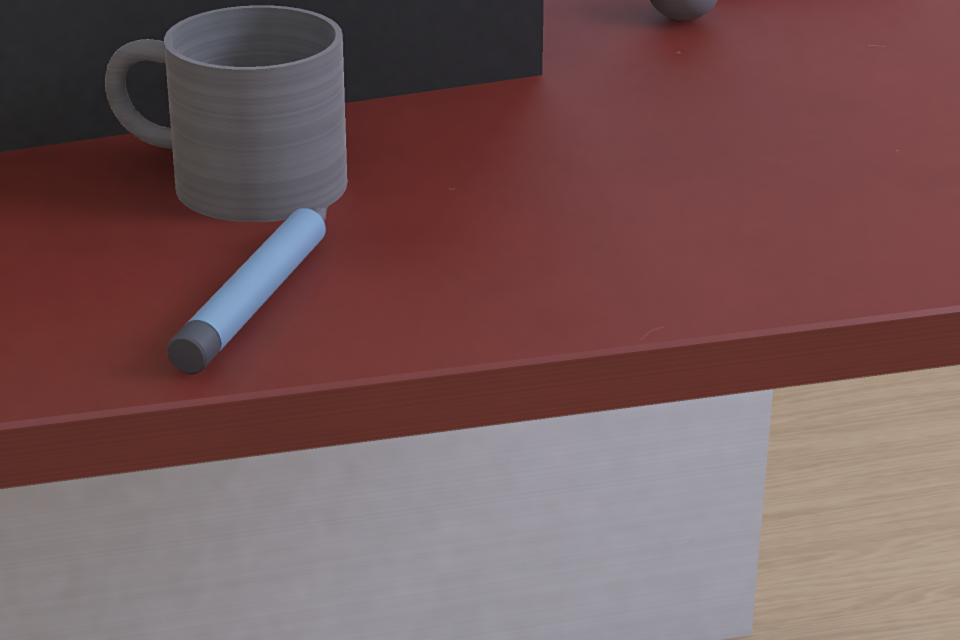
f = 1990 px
In camera coordinates, point (531, 95) has a depth of 104.9 cm.
In camera coordinates, the mug at (246, 114) has a depth of 89.0 cm.
In camera coordinates, the marker at (246, 290) has a depth of 82.6 cm.
In camera coordinates, point (21, 107) has a depth of 97.7 cm.
